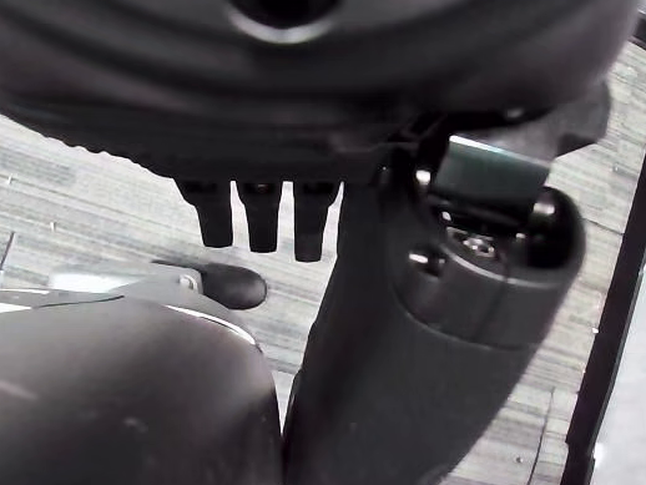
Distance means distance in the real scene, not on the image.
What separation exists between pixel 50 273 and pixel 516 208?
0.671 metres

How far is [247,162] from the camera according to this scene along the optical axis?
6.5 cm

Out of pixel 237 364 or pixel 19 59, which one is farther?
pixel 237 364

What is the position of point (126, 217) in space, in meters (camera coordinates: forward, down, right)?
(0.586, -0.039, -0.313)

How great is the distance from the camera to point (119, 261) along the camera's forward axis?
581mm

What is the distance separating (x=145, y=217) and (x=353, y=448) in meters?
0.600

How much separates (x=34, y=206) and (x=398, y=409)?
0.682 metres

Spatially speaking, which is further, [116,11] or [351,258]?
[351,258]

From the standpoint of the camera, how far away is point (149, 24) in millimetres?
43

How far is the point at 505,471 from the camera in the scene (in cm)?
71.2

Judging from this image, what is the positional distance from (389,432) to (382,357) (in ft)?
0.048

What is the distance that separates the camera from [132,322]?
99mm

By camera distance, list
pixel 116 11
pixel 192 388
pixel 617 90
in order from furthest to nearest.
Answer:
pixel 617 90 > pixel 192 388 > pixel 116 11

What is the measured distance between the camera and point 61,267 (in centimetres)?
56.4

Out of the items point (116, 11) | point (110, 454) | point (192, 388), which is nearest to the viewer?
point (116, 11)

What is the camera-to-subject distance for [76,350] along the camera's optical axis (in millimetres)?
82

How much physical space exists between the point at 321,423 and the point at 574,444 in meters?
0.897

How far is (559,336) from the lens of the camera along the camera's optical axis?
736mm

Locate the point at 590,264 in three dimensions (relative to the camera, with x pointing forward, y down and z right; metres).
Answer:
(0.751, 0.045, 0.520)

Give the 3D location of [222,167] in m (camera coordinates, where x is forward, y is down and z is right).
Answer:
(0.068, -0.014, -0.018)

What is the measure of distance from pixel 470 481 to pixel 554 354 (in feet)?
0.947

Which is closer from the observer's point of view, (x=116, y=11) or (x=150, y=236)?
(x=116, y=11)

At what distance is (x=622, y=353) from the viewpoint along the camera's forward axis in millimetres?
718
